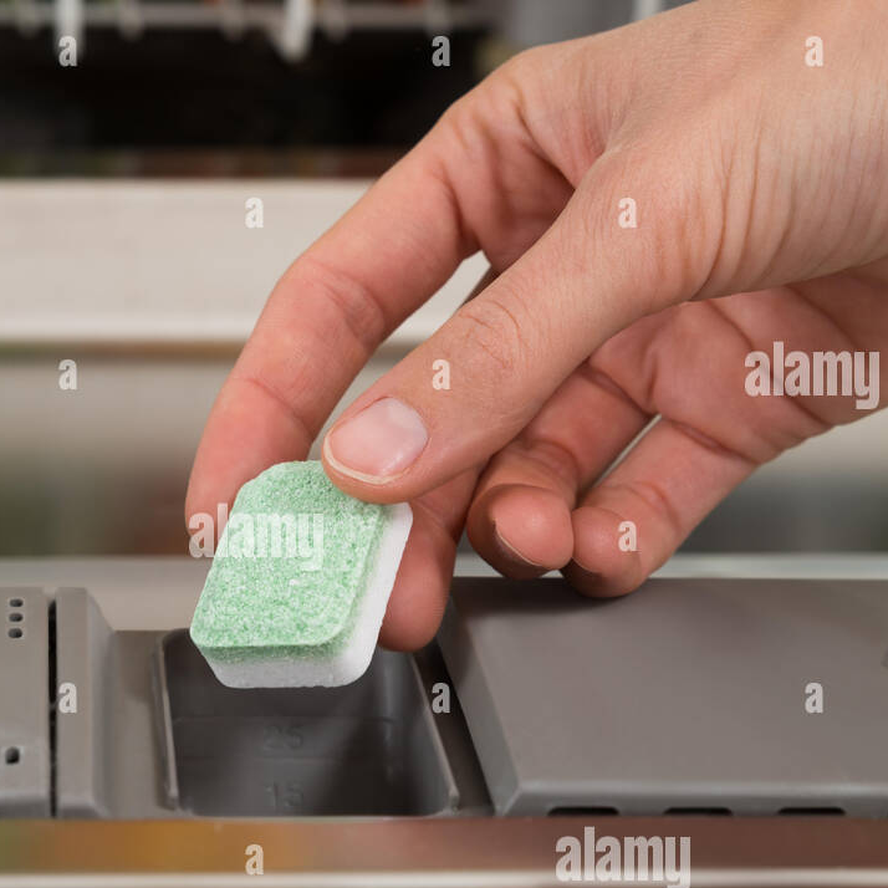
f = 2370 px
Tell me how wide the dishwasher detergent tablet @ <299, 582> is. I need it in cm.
around 2.7 cm
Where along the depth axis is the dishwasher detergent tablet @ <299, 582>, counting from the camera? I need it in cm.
around 35.4 cm
